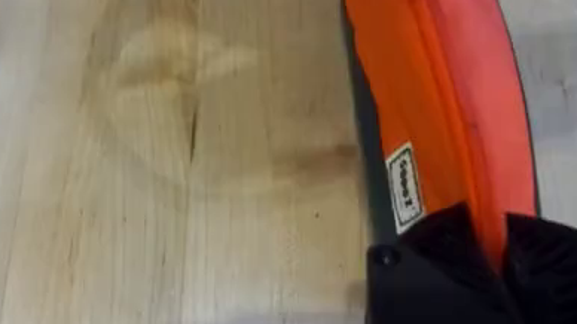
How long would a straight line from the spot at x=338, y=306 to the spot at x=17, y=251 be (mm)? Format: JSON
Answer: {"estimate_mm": 172}
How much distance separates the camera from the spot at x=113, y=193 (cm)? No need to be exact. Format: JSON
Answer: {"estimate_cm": 31}
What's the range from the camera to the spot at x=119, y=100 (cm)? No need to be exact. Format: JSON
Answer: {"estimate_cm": 33}
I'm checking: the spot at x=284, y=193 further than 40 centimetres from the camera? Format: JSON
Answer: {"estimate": false}
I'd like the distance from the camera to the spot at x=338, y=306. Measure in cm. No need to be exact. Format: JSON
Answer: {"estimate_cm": 27}
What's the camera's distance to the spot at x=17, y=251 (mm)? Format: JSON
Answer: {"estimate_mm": 303}
